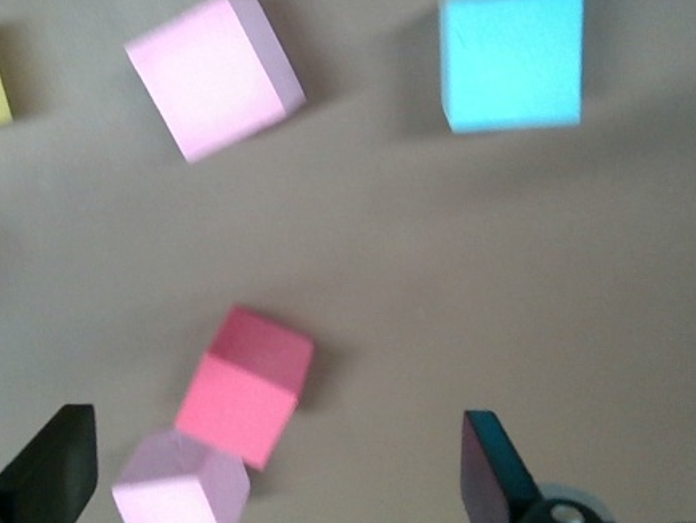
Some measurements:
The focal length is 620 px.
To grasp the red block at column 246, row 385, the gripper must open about 0.060 m.
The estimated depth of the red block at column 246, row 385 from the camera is 0.360 m.
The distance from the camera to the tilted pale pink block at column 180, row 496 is 0.395 m.
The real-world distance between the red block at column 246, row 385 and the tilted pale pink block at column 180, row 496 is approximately 0.099 m.
